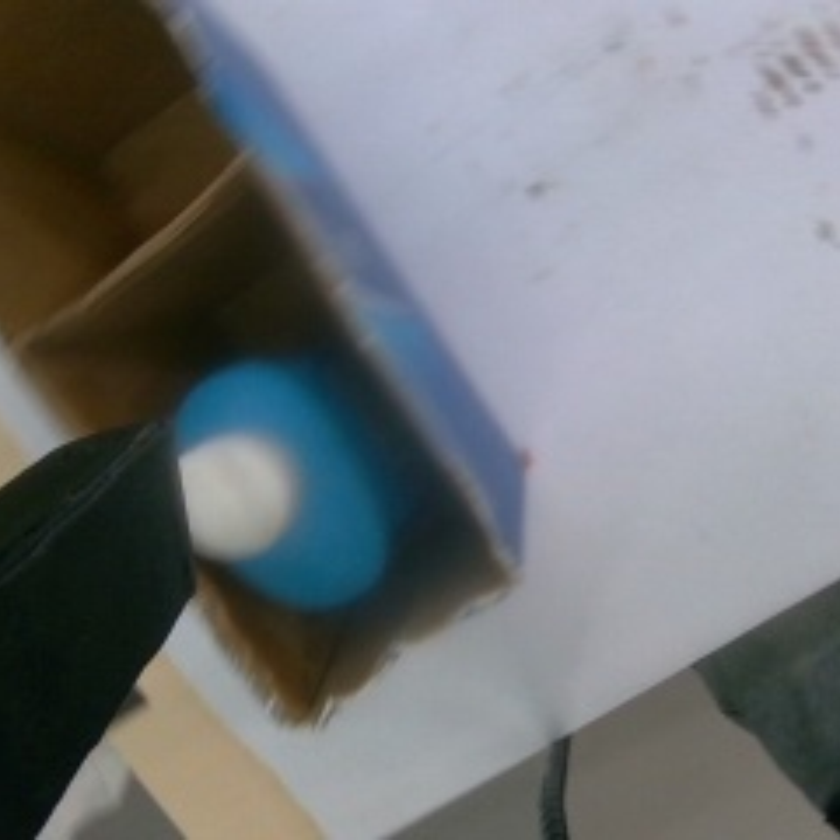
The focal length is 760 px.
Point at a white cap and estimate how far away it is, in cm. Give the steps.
Pixel: (239, 477)
Opposite edges: (232, 434), (251, 555)
Size in the image = √((251 - 232)² + (555 - 434)²) = 122 px
True size ≈ 3.4 cm
Distance = focal length · true size / size in the image = 760 · 3.4 / 122 = 21.2 cm
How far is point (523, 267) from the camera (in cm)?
38.0
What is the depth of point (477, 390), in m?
0.390
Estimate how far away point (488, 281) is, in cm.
38.2
